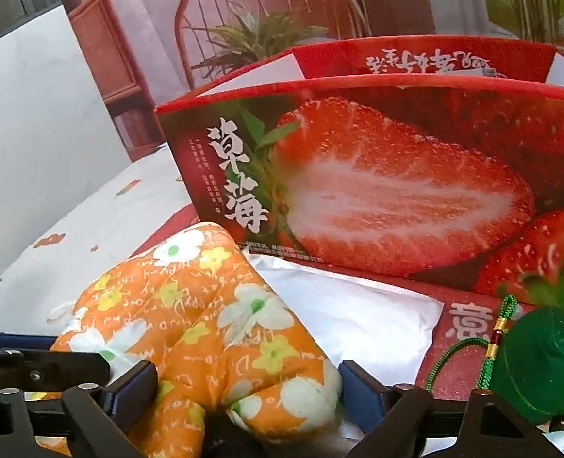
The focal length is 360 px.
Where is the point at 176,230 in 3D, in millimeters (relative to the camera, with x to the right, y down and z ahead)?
(-108, 0, 363)

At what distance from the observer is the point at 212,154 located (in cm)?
24.9

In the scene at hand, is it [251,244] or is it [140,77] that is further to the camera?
[140,77]

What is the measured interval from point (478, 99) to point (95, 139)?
1223mm

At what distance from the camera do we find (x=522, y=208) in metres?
0.157

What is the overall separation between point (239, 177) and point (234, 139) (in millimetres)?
30

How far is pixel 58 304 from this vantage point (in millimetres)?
304

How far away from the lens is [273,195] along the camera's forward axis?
244 millimetres

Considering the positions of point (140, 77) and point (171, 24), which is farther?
point (140, 77)

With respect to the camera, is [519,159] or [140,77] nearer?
[519,159]

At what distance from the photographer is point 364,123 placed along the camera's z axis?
181mm

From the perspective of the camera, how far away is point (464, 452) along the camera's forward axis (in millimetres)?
54

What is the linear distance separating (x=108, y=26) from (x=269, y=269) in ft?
2.796

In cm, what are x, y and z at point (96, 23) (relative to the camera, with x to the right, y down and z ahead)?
(-45.8, -56.3, 74.8)

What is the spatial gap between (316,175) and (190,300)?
0.357 ft

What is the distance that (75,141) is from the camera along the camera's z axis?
1063mm

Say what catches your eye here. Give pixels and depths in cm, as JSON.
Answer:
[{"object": "tall open red strawberry box", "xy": [399, 187], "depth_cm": 19.2}, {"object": "white packet", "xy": [351, 313], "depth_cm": 19.6}, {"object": "green tasselled ornament", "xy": [550, 371], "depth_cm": 10.3}, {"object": "flat red lid", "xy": [472, 328], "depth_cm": 18.5}]

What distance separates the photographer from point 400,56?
34.5cm
